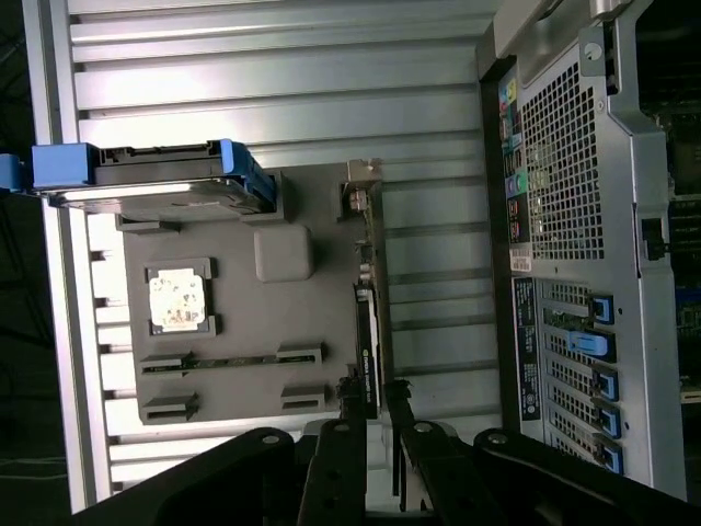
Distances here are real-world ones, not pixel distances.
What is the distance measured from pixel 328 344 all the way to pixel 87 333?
0.21 metres

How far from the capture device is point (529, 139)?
11.89 inches

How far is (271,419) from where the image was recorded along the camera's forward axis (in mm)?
368

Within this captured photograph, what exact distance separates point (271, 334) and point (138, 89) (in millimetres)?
235

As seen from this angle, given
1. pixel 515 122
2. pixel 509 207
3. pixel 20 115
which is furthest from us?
pixel 20 115

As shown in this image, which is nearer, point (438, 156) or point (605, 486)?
point (605, 486)

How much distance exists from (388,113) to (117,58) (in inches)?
9.17

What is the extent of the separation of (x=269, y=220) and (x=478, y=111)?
197 mm

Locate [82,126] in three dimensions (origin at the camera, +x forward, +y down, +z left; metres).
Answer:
(0.360, -0.120, 0.225)

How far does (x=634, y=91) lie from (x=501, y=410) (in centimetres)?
25.9

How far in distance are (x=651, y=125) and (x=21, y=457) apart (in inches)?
63.66

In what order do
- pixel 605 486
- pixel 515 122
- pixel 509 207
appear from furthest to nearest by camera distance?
pixel 509 207, pixel 515 122, pixel 605 486

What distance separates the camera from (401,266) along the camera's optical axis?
368 millimetres

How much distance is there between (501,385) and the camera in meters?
0.36

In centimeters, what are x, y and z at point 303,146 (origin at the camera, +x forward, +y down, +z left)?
(36.3, -10.3, 3.8)

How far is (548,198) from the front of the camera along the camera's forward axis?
0.29 m

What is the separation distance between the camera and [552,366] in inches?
13.20

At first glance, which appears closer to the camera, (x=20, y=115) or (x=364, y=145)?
(x=364, y=145)

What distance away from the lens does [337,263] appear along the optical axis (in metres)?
0.36

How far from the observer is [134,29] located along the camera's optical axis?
1.178 ft

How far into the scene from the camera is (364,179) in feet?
0.79

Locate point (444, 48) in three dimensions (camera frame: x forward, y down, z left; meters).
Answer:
(0.361, -0.185, -0.080)

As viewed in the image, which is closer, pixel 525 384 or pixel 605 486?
pixel 605 486
